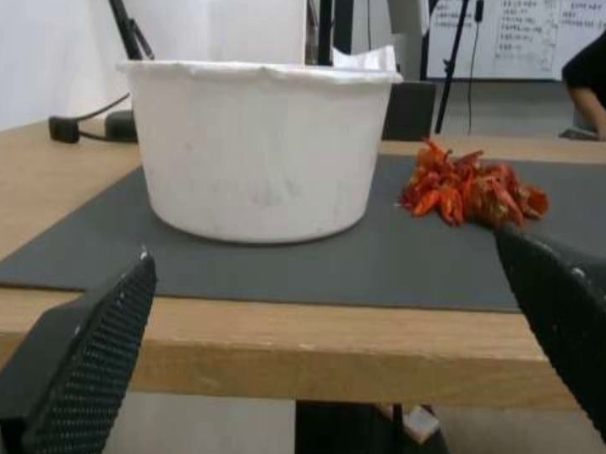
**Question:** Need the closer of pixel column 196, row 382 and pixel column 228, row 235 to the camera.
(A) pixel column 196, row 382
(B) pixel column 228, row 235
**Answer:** (A) pixel column 196, row 382

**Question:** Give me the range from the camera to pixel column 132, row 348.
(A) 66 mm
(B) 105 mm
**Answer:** (B) 105 mm

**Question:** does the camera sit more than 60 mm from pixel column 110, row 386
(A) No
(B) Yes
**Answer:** (B) Yes

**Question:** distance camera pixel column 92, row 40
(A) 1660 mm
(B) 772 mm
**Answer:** (B) 772 mm

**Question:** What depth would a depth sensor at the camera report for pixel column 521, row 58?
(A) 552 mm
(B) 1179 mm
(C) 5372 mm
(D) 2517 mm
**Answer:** (D) 2517 mm

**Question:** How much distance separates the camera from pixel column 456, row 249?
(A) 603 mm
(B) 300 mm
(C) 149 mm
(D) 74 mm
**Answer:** (B) 300 mm

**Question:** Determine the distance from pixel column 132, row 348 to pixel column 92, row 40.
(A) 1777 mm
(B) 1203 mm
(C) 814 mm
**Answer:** (C) 814 mm

